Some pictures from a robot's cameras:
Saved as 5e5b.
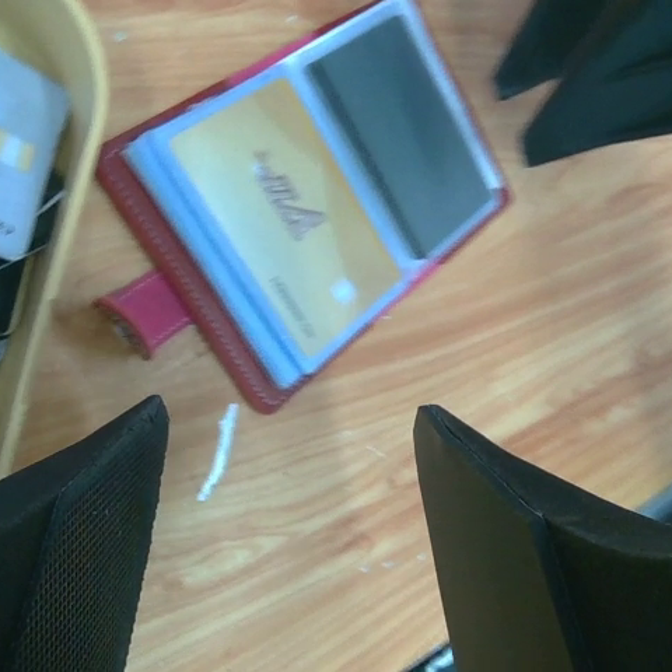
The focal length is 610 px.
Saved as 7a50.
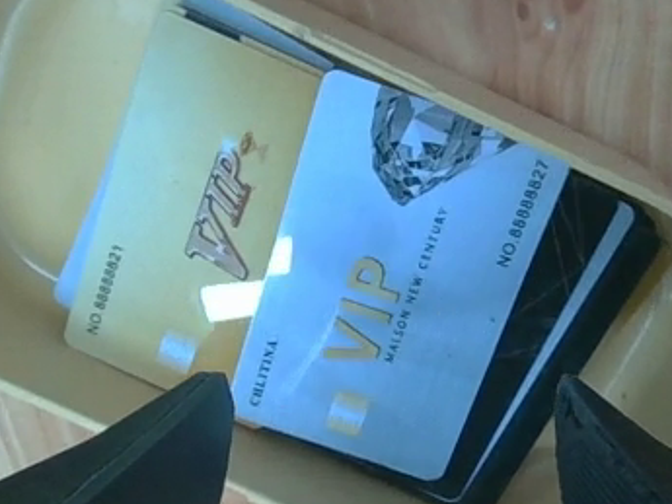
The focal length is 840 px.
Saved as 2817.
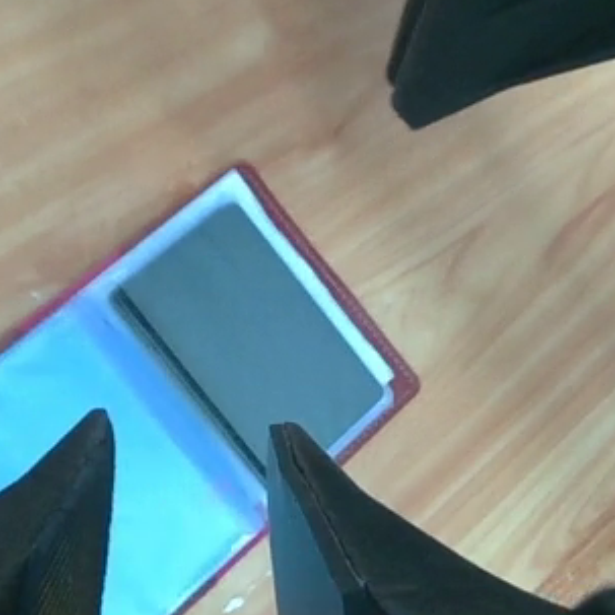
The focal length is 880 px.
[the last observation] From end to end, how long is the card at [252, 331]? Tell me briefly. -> I'd say 3.3 inches.
